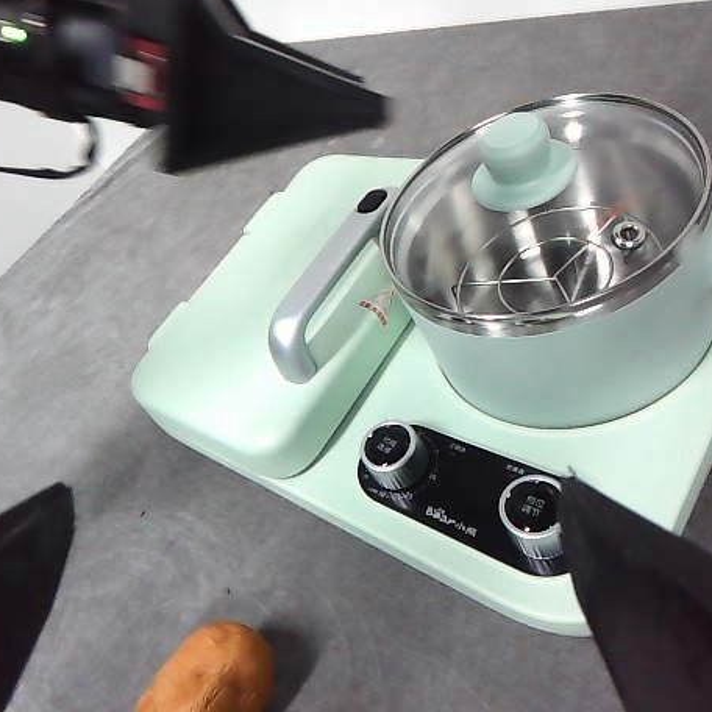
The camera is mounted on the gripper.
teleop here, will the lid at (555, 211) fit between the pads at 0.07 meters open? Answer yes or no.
no
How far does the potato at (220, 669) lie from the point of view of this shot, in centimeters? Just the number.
36.9
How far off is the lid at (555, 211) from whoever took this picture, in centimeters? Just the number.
34.1
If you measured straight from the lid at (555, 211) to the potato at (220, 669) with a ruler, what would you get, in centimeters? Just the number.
28.8
